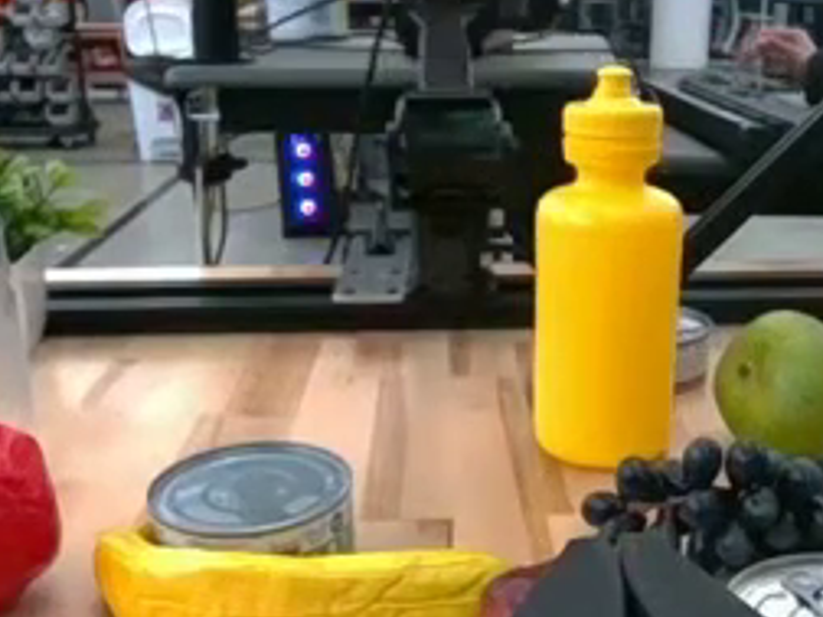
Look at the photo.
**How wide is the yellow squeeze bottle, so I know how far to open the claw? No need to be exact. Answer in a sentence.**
The true width of the yellow squeeze bottle is 3 inches.

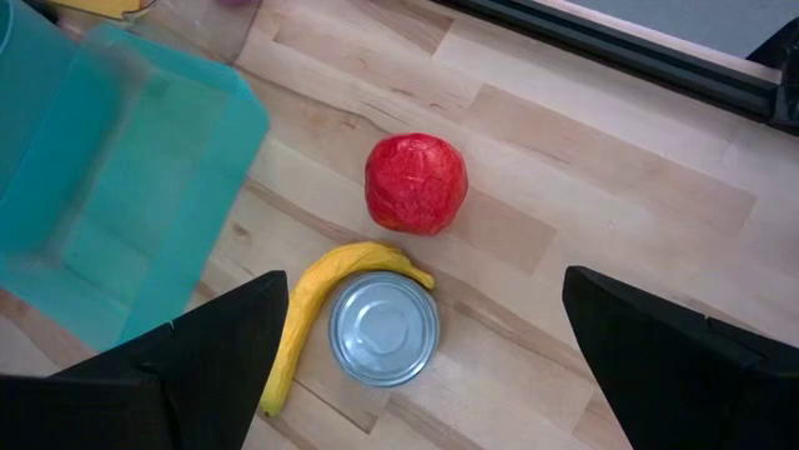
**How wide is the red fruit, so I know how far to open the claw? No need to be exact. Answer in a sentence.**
The true width of the red fruit is 3 inches.

